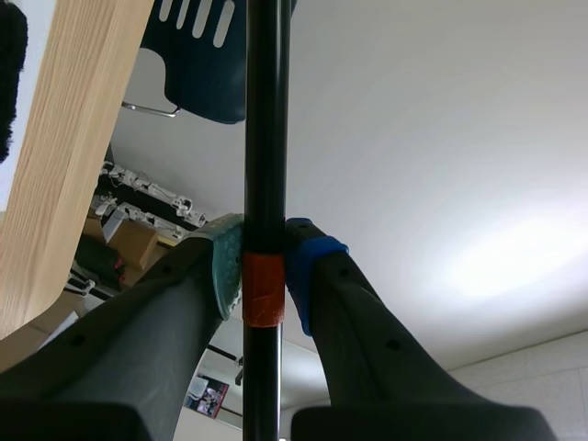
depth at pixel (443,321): 76 inches
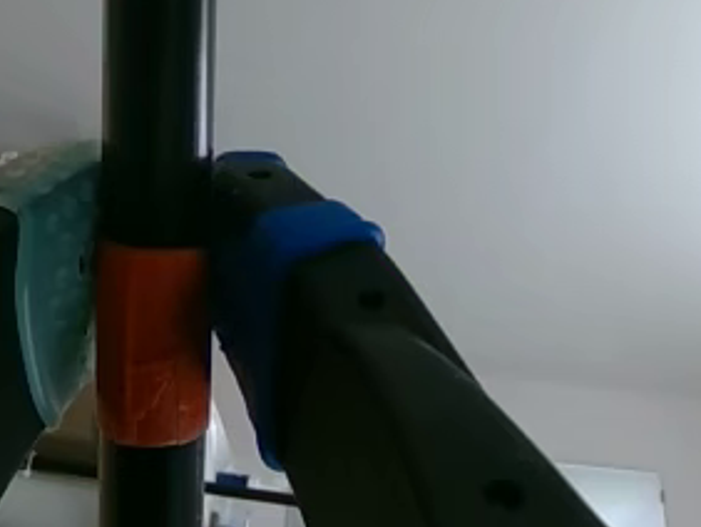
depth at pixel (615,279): 82 inches
